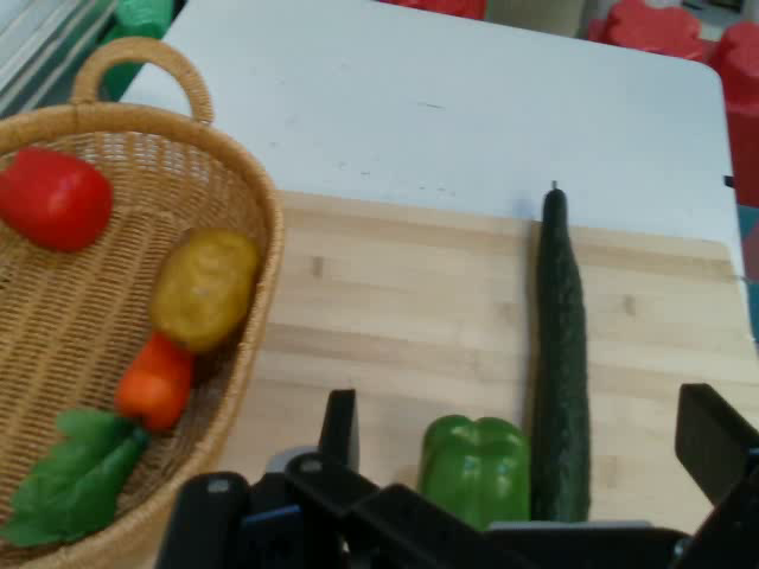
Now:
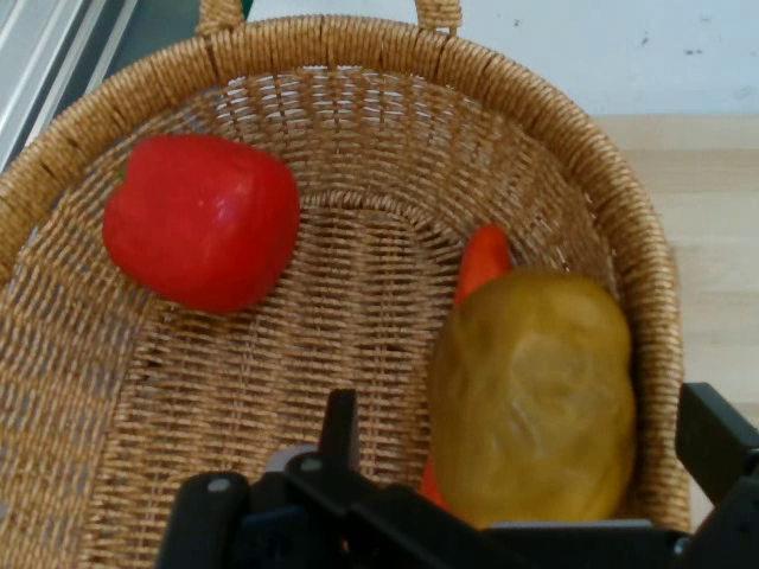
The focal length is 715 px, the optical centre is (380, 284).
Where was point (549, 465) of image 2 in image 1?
[198, 295]
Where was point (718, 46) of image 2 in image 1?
[373, 169]
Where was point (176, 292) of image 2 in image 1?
[28, 226]
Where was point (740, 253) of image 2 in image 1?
[355, 264]
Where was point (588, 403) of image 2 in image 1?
[224, 275]
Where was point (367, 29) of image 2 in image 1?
[165, 116]
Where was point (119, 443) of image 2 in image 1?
out of view
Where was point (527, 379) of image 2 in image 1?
[197, 262]
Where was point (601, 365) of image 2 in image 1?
[236, 263]
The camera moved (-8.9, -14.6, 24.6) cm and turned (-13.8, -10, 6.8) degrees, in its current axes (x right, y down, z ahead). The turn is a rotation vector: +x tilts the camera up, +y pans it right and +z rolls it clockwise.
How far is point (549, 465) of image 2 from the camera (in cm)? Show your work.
Same point in image 1: (198, 295)
Lens distortion: small
With the camera's turn undone = (198, 295) rotated by (13.8, 10, -6.8) degrees = (317, 136)
Disparity in y = 136 − 465 = -329 px
Pixels from centre = 136 − 284 = -148 px
Depth = (focal length × move down − pixels from centre × move ahead) / disparity = (715 × (-14.6) − (-148) × 24.6) / (-329) = (-10439 − (-3640.8)) / (-329) = -6798.2 / (-329) = 20.7 cm
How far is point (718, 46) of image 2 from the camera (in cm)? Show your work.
Same point in image 1: (373, 169)
Lens distortion: small
With the camera's turn undone = (373, 169) rotated by (13.8, 10, -6.8) degrees = (478, -27)
Disparity in x = 478 − 718 = -240 px
Pixels from centre = 478 − 380 = 98 px
Depth = (focal length × move right − pixels from centre × move ahead) / disparity = (715 × (-8.9) − 98 × 24.6) / (-240) = (-6363.5 − 2410.8) / (-240) = -8774.3 / (-240) = 36.6 cm
